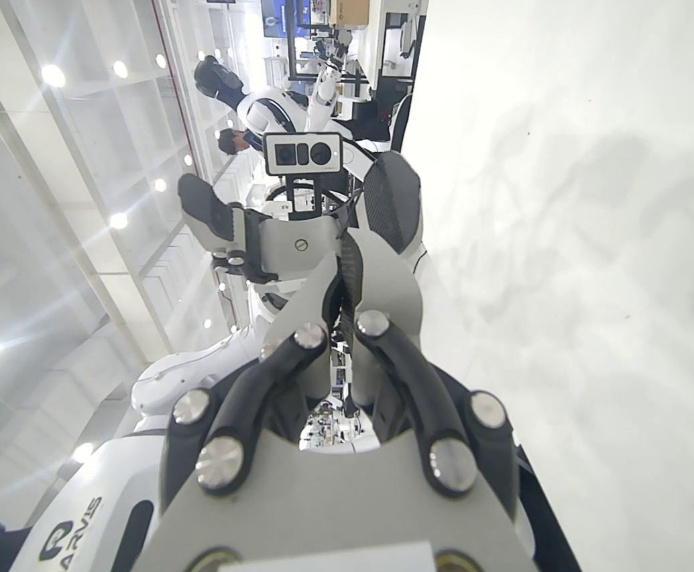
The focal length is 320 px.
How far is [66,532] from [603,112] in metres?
0.610

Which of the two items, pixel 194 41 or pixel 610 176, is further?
pixel 194 41

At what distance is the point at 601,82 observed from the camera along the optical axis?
0.155 m

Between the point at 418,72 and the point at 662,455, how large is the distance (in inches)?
20.16

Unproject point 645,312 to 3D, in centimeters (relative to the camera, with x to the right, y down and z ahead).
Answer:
(14.4, 1.1, 14.5)

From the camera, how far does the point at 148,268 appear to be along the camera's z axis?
456.0 cm

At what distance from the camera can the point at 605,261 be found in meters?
0.163

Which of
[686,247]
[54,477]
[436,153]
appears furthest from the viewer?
[54,477]

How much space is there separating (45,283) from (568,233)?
4.423 m

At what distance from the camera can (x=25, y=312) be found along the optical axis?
295.7 centimetres

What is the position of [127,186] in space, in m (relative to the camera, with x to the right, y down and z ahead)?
(-2.976, -1.383, 3.974)

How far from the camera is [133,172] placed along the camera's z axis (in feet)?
13.306

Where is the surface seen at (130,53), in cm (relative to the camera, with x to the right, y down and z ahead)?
(-281.3, -305.9, 362.0)

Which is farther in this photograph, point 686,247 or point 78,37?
point 78,37

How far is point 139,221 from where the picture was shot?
430.4cm

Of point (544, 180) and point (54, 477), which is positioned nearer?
point (544, 180)

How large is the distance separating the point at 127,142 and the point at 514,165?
512.8cm

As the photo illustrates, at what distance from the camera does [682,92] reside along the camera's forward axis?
12.0 cm

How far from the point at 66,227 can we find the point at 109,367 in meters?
1.788

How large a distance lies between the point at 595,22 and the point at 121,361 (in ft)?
16.696

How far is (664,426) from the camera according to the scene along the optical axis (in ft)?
0.464

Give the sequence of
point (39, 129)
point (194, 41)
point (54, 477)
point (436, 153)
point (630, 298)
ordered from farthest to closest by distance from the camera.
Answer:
point (194, 41)
point (54, 477)
point (39, 129)
point (436, 153)
point (630, 298)

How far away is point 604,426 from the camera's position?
0.562ft
